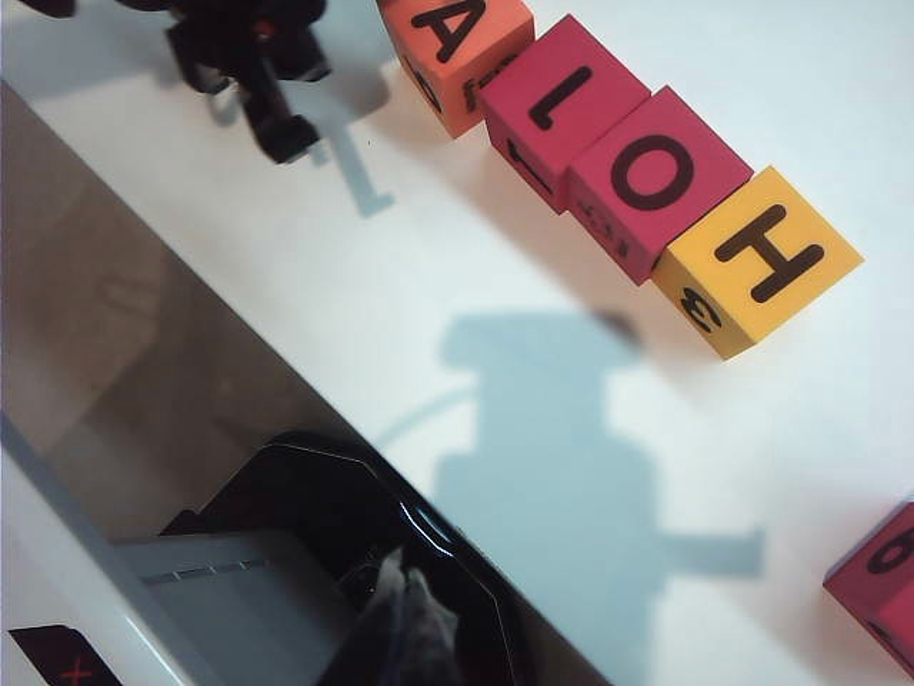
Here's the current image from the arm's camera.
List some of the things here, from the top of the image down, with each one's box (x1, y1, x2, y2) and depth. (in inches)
- red letter block: [378, 0, 534, 137]; 10.8 in
- red letter block: [481, 16, 650, 213]; 10.4 in
- red letter block: [568, 87, 753, 284]; 9.9 in
- yellow letter block: [651, 167, 863, 359]; 9.5 in
- red letter block: [824, 497, 914, 677]; 9.5 in

